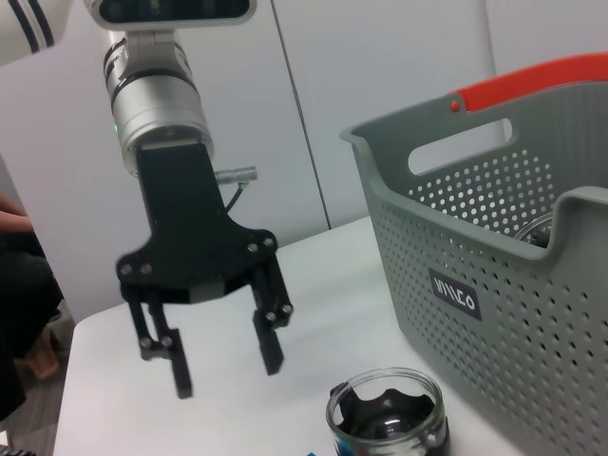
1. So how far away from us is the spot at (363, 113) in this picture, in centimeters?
85.2cm
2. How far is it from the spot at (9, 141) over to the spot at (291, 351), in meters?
0.487m
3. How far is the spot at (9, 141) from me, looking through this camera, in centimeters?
76.7cm
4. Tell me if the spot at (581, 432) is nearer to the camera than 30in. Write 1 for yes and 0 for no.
1
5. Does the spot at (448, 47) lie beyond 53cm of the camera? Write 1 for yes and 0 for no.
1
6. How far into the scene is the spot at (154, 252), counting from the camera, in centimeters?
36.3cm
